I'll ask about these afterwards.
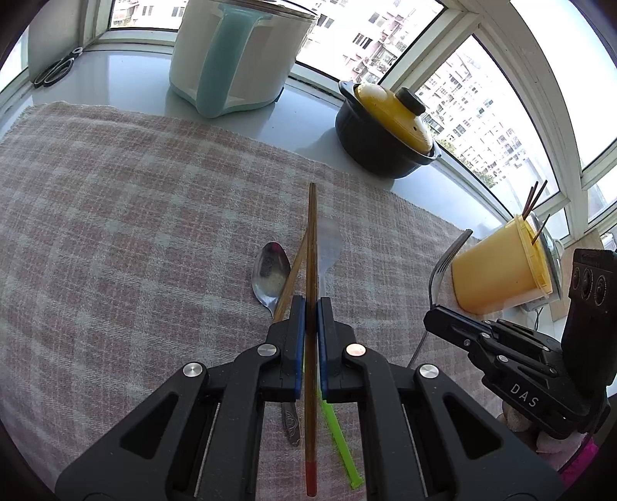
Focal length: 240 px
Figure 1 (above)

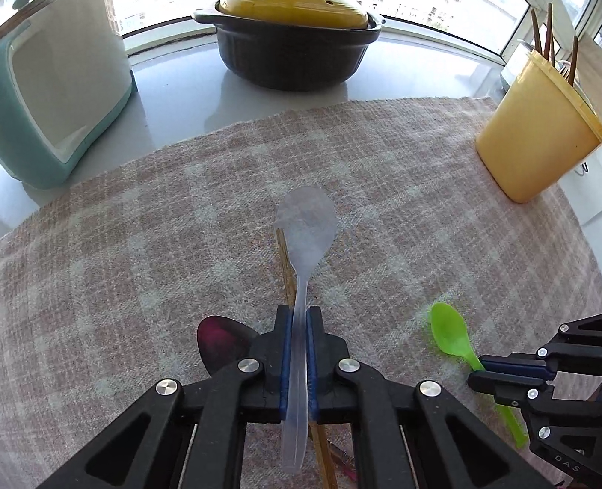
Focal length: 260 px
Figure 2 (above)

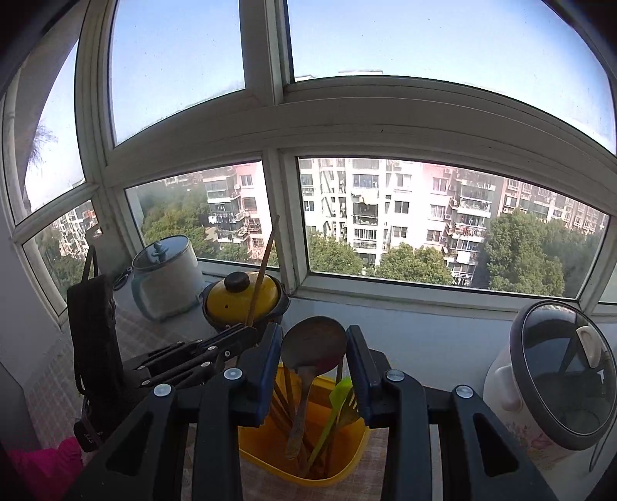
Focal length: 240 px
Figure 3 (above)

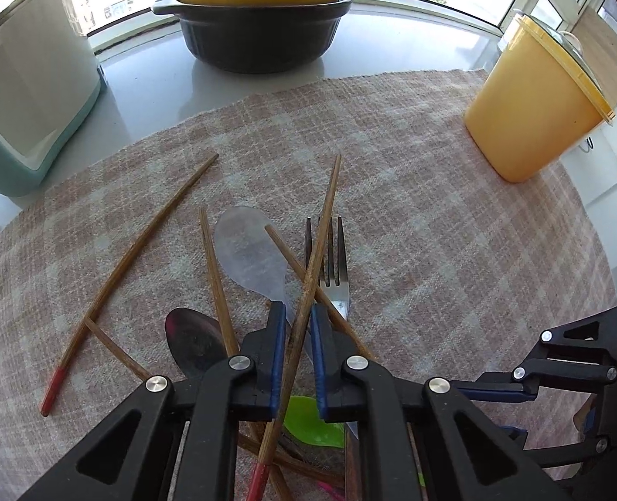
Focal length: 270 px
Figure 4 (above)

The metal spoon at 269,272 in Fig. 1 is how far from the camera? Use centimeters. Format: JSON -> {"result_cm": 18.4}
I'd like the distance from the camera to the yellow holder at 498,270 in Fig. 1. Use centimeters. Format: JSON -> {"result_cm": 24.2}
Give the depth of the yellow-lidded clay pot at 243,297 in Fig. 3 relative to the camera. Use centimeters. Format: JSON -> {"result_cm": 42.1}
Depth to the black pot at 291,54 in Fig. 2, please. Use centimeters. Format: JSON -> {"result_cm": 17.4}
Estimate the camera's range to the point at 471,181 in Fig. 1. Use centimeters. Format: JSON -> {"result_cm": 58.8}
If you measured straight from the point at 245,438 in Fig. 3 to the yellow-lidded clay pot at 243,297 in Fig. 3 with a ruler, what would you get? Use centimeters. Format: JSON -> {"result_cm": 25.2}
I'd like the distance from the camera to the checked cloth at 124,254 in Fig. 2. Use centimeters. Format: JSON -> {"result_cm": 13.4}
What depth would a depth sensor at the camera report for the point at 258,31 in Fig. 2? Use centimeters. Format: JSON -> {"result_cm": 15.1}
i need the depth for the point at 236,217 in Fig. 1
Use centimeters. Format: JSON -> {"result_cm": 19.9}
